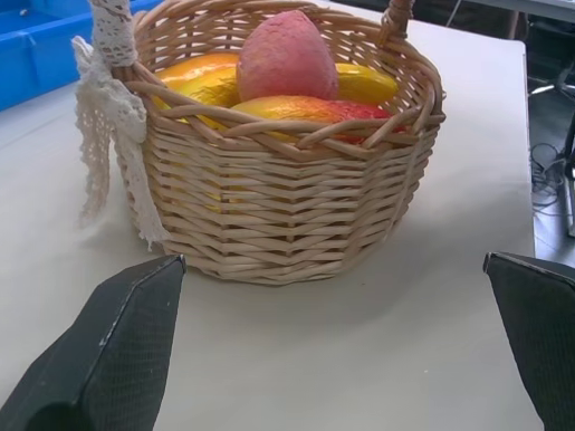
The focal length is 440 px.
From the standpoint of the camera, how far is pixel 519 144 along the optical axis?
43.2 cm

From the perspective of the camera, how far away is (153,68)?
0.923ft

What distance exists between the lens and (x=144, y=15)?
273mm

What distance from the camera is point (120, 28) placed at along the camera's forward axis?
0.624ft

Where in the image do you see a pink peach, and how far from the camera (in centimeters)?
(286, 56), 25.6 centimeters

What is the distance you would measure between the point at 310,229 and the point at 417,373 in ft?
0.30

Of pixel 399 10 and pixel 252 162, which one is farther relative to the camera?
pixel 399 10

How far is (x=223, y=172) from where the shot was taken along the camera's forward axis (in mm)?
200

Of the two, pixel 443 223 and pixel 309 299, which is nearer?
pixel 309 299

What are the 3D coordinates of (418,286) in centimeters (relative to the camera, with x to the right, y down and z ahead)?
(7.9, 4.3, 26.6)

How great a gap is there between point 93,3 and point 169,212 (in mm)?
100

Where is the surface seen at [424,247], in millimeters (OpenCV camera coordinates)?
(92, 21, 295)

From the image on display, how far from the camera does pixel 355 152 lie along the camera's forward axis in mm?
194

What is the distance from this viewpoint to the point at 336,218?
22.0cm

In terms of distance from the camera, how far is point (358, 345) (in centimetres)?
22.9

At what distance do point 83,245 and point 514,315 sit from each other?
24.0 cm

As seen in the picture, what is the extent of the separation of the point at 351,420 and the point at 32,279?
0.18 metres
